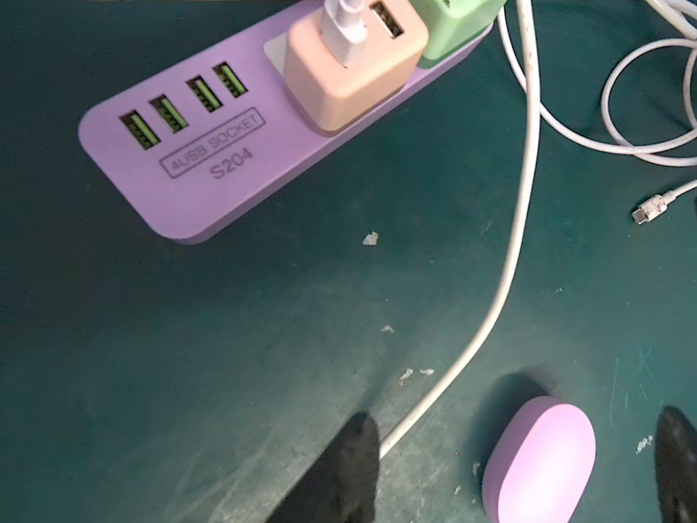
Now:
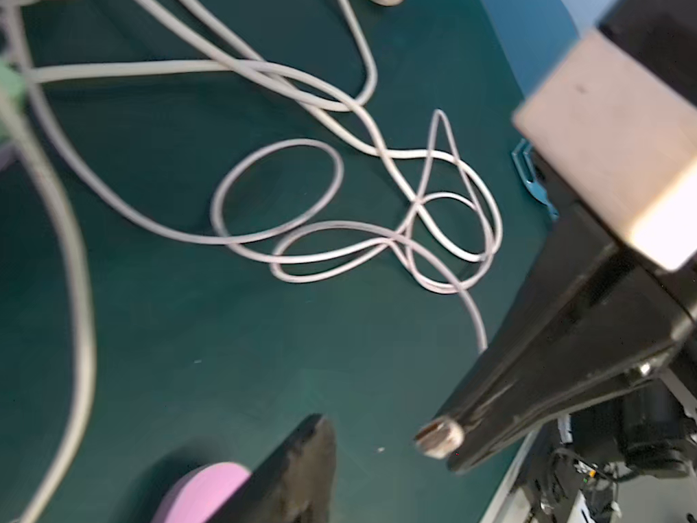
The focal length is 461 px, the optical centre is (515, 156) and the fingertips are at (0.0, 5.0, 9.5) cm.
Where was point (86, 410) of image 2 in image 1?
[500, 308]
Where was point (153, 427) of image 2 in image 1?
[519, 337]
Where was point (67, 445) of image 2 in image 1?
[483, 331]
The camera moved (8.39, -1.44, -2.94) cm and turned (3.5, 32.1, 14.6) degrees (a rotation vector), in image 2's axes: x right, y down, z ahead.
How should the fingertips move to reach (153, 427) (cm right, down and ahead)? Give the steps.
In image 1: (519, 337)
Lens distortion: small
With the camera's turn undone = (519, 337) rotated by (-3.5, -32.1, -14.6) degrees = (294, 428)
Disparity in x = 294 − 153 = 141 px
Pixels from centre = 294 − 515 = -221 px
Depth = (focal length × move right − pixels from centre × move ahead) / disparity = (461 × 8.39 − (-221) × (-2.94)) / 141 = (3867.79 − 649.74) / 141 = 3218.05 / 141 = 22.8 cm
Right of the camera ≈ -18.0 cm
Down from the camera ≈ 12.4 cm
From the fingertips = (right, down, depth) − fingertips = (-18.0, 12.4, 22.8) − (0.0, 5.0, 9.5) = (-18.0, 7.4, 13.3) cm
Between the fingers? no
